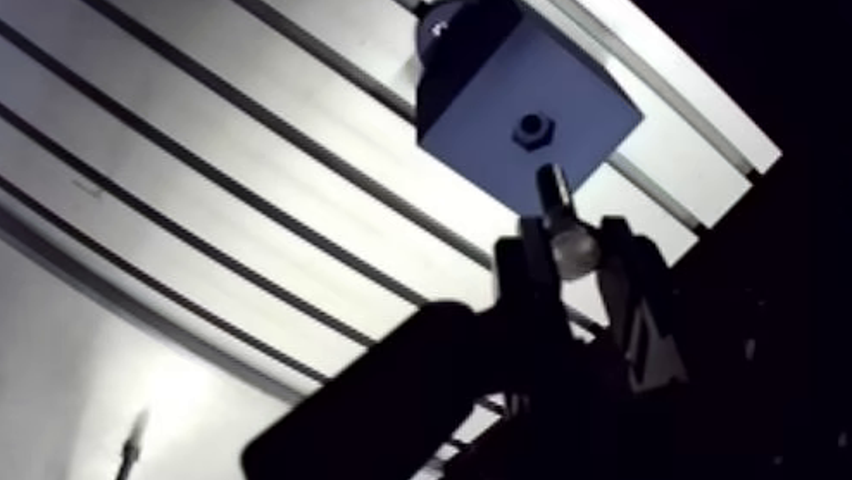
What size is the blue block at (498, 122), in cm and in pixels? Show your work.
True size ≈ 7.7 cm
Opposite edges: (458, 172), (568, 39)
Size in the image = sqrt((568 - 458)^2 + (172 - 39)^2) = 173 px
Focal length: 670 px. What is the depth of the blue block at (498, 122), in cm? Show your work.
Distance from the camera = focal length * true size / size in the image = 670 * 7.7 / 173 = 29.8 cm
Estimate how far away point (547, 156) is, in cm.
29.9
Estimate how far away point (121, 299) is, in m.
0.41
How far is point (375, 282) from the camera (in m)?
0.41
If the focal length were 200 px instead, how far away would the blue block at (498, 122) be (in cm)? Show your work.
Distance from the camera = focal length * true size / size in the image = 200 * 7.7 / 173 = 8.9 cm
